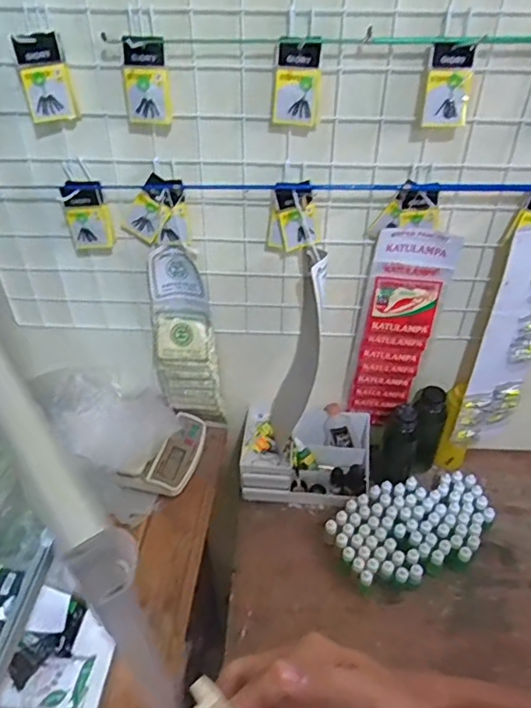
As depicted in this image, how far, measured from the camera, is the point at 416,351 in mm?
899

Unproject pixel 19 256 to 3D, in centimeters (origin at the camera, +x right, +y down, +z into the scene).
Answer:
(-36.9, -14.6, 84.5)

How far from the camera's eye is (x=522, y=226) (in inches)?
30.05

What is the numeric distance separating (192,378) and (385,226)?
0.393 m

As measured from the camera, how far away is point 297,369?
0.905 m

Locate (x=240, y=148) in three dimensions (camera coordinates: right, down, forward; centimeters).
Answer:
(-3.3, -26.8, 73.4)

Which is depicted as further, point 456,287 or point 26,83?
point 456,287

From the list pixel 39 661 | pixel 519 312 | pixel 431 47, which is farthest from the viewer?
pixel 519 312

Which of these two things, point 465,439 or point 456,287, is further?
point 465,439

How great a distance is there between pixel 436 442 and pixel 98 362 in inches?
24.46

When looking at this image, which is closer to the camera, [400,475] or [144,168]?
[144,168]

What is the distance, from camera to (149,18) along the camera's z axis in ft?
2.086

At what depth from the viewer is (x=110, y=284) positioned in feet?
2.866

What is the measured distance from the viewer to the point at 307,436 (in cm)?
104.5

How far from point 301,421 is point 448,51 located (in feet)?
2.069

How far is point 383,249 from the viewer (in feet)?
2.642

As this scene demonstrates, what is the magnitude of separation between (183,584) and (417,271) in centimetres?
56.5

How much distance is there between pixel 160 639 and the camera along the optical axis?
75.4 centimetres

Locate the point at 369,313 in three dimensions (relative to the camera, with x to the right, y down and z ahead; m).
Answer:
(0.160, -0.062, 0.865)

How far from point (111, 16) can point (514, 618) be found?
98.1cm

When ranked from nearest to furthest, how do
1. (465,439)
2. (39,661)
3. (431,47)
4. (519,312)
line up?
(431,47), (39,661), (519,312), (465,439)

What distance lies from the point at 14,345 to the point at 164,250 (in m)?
0.325

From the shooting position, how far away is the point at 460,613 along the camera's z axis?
863 mm
